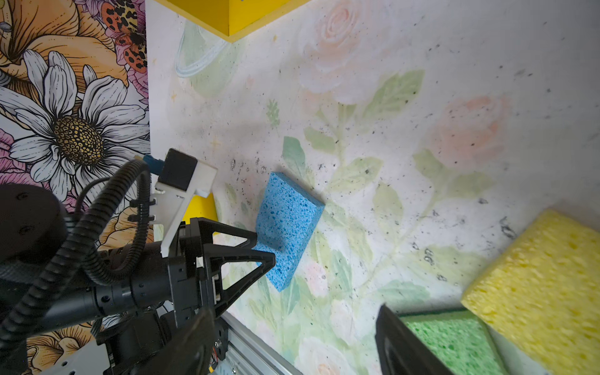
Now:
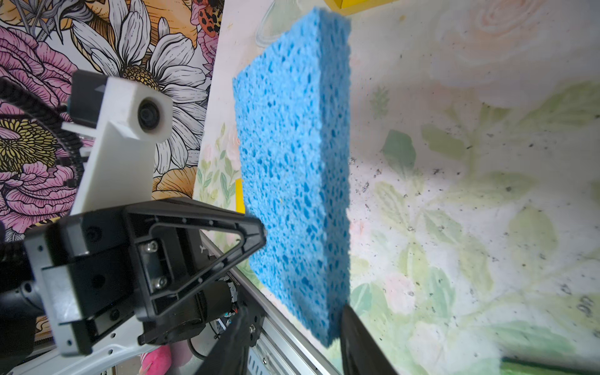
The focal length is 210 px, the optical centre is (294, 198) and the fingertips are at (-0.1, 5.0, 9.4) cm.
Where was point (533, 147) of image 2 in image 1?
[375, 133]
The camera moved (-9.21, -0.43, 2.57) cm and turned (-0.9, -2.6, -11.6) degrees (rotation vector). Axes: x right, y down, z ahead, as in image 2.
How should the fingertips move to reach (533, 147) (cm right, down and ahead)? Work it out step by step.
In image 1: (375, 133)
Lens distortion: small
With the camera's turn undone = (375, 133) rotated by (0.9, 2.6, 11.6) degrees = (399, 147)
Shift in x = 399 - 533 = -134 px
Pixels from centre = 399 - 294 = 105 px
Depth = (focal length * move right - pixels from centre * move ahead) / shift = (210 * (-9.21) - 105 * 2.57) / (-134) = (-1934.1 - 269.85) / (-134) = -2203.95 / (-134) = 16.4 cm
Right of the camera: about 18.7 cm
Down from the camera: about -3.8 cm
Offset = (right, down, depth) - fingertips = (18.7, -3.8, 16.4) - (-0.1, 5.0, 9.4) = (18.8, -8.8, 7.0) cm
Between the fingers? no
